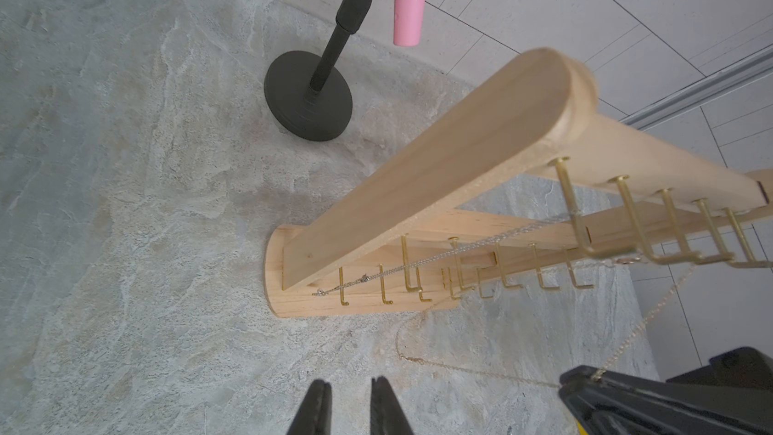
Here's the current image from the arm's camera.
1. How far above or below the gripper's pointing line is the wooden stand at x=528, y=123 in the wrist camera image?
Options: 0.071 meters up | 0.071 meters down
0.071 meters up
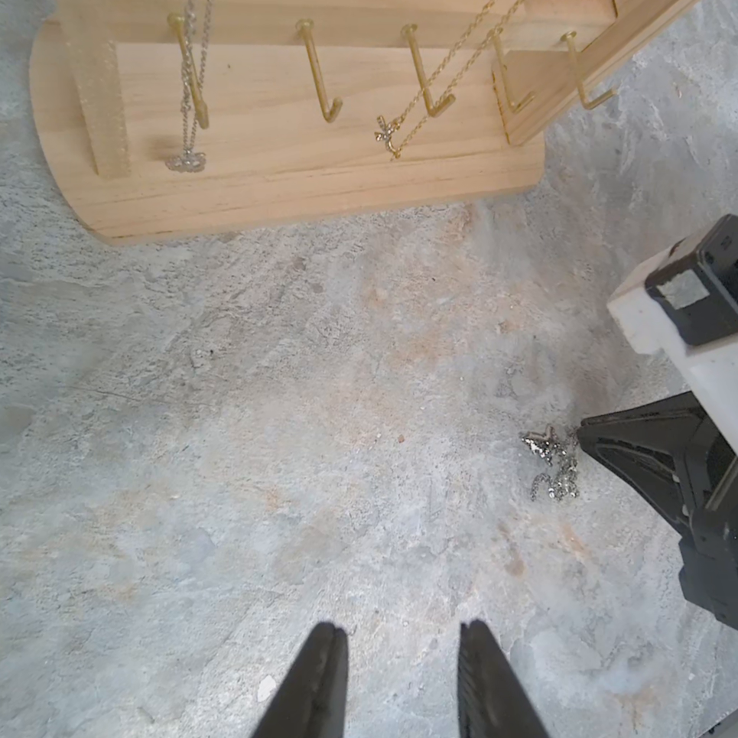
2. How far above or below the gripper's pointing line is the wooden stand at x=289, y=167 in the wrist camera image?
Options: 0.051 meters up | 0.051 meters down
0.051 meters up
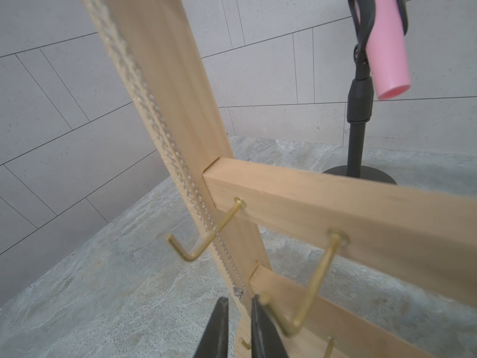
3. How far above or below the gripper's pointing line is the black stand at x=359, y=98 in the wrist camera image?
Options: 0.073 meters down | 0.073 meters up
0.073 meters up
